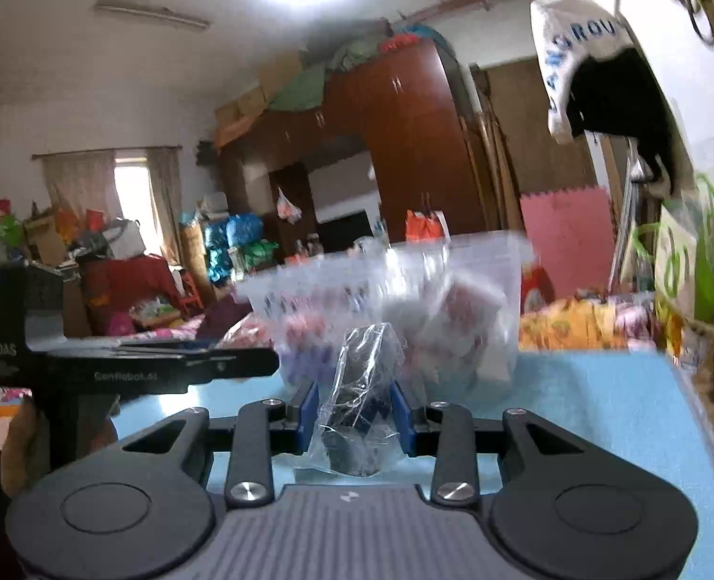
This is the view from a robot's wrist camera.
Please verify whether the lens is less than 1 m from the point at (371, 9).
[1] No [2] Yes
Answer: 1
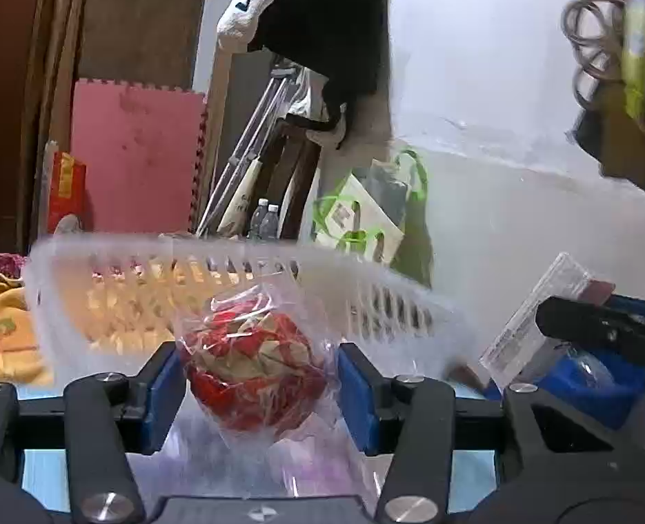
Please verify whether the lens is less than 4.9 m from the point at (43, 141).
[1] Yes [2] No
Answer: 1
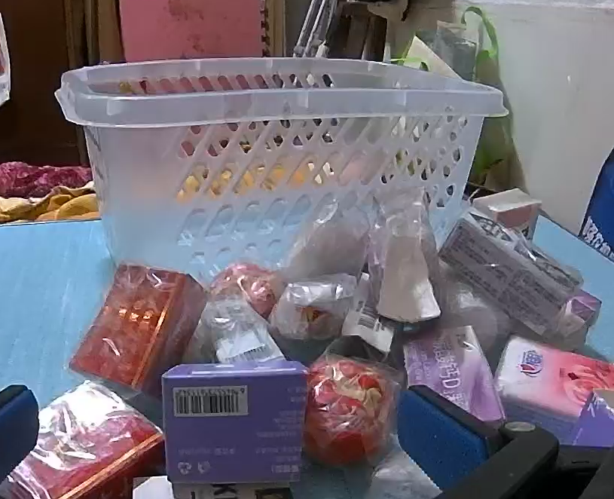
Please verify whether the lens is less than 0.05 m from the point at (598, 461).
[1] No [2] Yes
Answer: 1
